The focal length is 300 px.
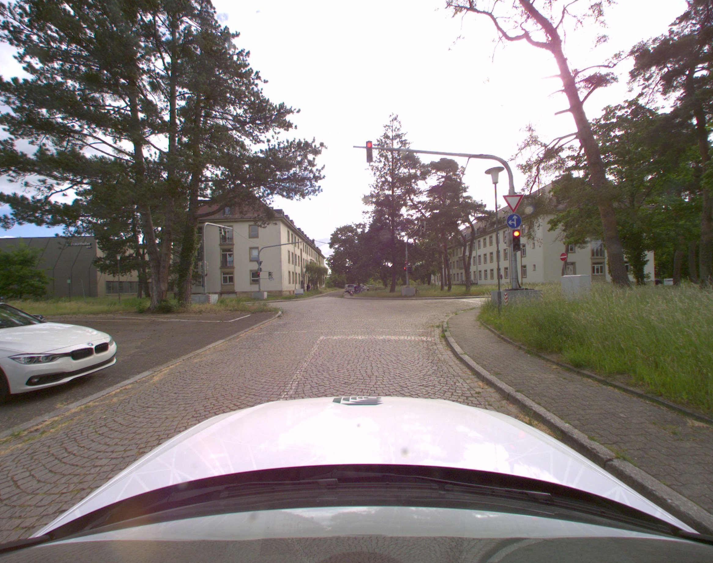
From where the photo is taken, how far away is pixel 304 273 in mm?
65021

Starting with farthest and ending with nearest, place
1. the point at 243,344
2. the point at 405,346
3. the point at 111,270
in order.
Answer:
the point at 111,270, the point at 243,344, the point at 405,346

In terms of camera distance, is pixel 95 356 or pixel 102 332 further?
pixel 102 332

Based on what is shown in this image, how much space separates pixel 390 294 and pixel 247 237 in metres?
24.1

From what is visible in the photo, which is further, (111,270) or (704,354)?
(111,270)

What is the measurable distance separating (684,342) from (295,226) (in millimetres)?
61268

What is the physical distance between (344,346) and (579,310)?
5.30 meters

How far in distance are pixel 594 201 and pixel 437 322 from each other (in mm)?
9436

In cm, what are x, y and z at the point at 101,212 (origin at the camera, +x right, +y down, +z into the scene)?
(-1020, -272, 1174)

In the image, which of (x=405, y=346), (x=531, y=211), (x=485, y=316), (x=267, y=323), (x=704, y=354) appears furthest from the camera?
(x=531, y=211)

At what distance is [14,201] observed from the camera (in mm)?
10611

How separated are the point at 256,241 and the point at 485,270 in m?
48.7

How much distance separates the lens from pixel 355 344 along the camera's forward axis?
303 inches

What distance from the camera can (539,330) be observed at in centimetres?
672

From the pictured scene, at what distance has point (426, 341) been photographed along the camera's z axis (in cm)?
833

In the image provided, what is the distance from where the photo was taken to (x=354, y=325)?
36.5 feet

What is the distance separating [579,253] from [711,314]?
2005 inches

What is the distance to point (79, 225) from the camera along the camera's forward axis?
1176cm

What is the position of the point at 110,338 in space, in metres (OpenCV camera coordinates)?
(-4.61, 1.05, 5.49)

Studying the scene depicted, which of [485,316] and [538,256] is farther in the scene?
[538,256]

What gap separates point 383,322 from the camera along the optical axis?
1221cm

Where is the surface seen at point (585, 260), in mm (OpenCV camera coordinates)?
(34674, -3057, 45467)

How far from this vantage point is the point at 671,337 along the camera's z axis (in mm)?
4021
